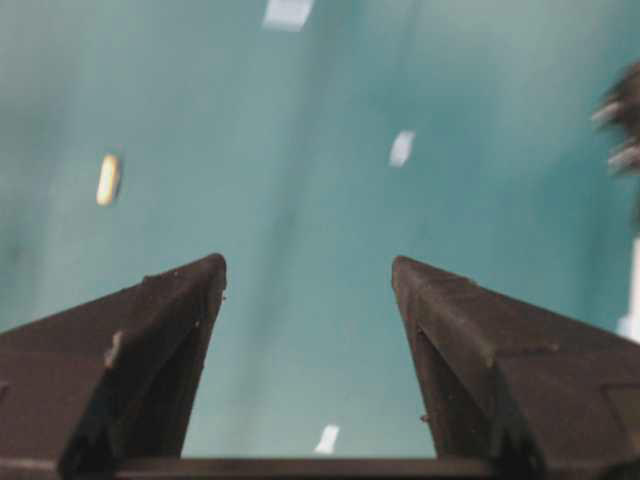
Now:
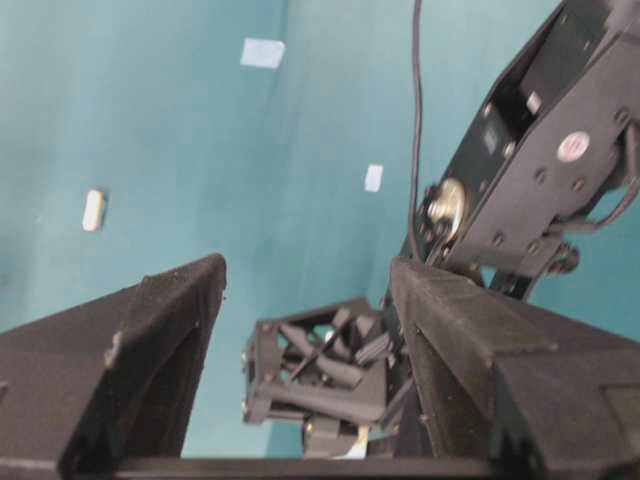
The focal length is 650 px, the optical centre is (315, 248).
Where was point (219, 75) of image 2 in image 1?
[239, 36]
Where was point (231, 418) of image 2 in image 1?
[253, 399]
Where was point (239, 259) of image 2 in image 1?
[261, 233]
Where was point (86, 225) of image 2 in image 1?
[101, 195]
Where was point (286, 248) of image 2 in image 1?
[310, 221]
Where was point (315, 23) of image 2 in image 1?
out of view
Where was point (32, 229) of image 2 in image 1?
[43, 201]
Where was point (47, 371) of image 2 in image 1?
on the gripper
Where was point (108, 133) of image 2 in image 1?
[122, 99]
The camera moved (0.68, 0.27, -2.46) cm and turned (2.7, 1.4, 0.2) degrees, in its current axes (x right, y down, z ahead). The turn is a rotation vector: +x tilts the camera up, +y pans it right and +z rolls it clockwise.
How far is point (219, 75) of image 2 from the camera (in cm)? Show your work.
In image 1: (239, 36)
Lens distortion: small
With the camera's turn undone = (239, 36) rotated by (-2.7, -1.4, -0.2) degrees = (223, 69)
Disparity in y = 69 - 75 = -6 px, too small to triangulate
Depth ≈ 43.5 cm
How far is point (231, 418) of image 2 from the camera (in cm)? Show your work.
In image 1: (253, 399)
Lens distortion: small
With the camera's turn undone = (253, 399) rotated by (-2.7, -1.4, -0.2) degrees = (237, 432)
Disparity in y = 432 - 418 = 14 px
Pixels from centre = 432 - 248 = 184 px
Depth = (focal length × move down - pixels from centre × move ahead) / disparity = (650 × 0.27 - 184 × (-2.46)) / 14 = (175.5 - (-452.64)) / 14 = 628.14 / 14 = 44.9 cm
